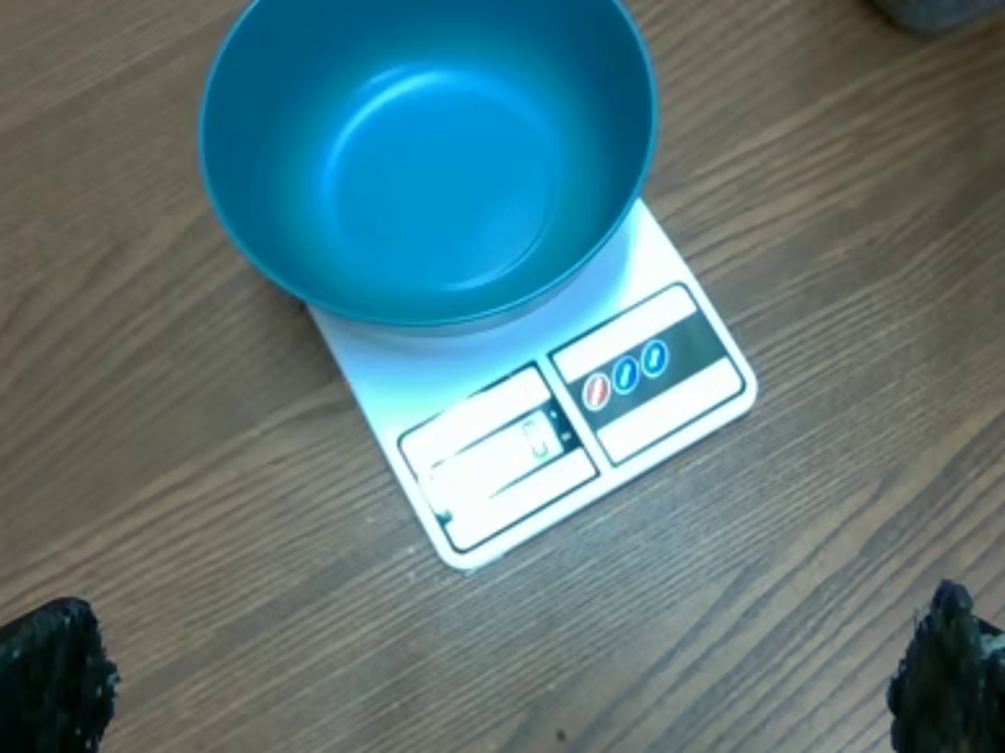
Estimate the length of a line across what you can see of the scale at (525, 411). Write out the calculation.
True span ≈ 15.1 cm
Edges: (383, 446), (694, 280)
Apparent span = √((694 - 383)² + (446 - 280)²) = 353 px
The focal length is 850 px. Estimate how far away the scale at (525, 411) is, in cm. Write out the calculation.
Depth = focal length × true span / apparent span = 850 × 15.1 / 353 = 36.4 cm
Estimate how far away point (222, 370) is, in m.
0.384
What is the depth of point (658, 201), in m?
0.400
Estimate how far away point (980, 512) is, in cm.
35.0
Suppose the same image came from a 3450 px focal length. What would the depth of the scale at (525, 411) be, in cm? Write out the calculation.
Depth = focal length × true span / apparent span = 3450 × 15.1 / 353 = 147.6 cm
